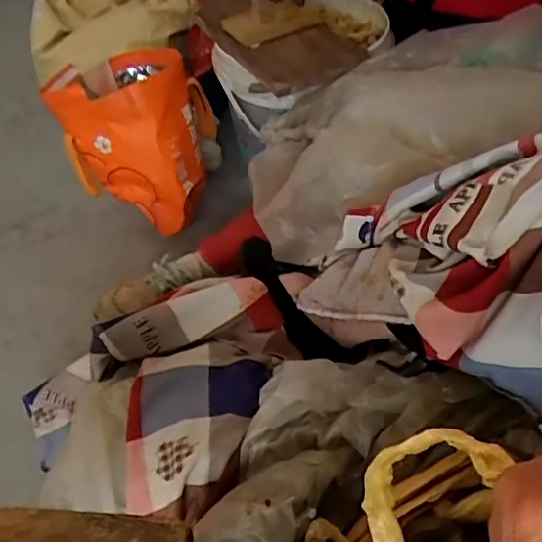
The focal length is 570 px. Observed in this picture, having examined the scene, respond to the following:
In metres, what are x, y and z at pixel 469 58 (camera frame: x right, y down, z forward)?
(0.269, -0.289, 0.768)

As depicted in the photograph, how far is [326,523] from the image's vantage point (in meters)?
0.554

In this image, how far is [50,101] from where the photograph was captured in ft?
3.175

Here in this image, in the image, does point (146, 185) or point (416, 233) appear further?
point (146, 185)

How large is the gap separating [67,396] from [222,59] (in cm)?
59.9

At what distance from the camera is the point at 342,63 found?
0.848 m

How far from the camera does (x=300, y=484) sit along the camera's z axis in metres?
0.521

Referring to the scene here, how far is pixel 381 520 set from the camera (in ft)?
1.391

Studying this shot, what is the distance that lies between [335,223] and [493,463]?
1.512 feet

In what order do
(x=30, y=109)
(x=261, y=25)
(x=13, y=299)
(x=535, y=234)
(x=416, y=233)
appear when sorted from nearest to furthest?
(x=535, y=234)
(x=416, y=233)
(x=261, y=25)
(x=13, y=299)
(x=30, y=109)

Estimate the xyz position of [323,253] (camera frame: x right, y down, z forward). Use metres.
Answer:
(0.067, -0.022, 0.723)

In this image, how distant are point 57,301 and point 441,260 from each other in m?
0.758

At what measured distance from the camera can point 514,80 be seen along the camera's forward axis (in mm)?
704

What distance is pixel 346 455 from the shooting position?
1.904 feet

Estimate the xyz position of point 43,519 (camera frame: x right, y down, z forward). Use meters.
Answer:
(-0.123, 0.134, 0.305)

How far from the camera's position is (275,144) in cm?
86.0

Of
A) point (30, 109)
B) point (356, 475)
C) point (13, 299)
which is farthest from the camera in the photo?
point (30, 109)

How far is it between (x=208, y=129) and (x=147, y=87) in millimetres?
246

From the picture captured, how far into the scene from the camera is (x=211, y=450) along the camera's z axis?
1.846 feet

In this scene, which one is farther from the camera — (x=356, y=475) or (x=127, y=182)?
(x=127, y=182)

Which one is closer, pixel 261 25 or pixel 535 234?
pixel 535 234

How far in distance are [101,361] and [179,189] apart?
40.7cm

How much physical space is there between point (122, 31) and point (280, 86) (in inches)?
22.22
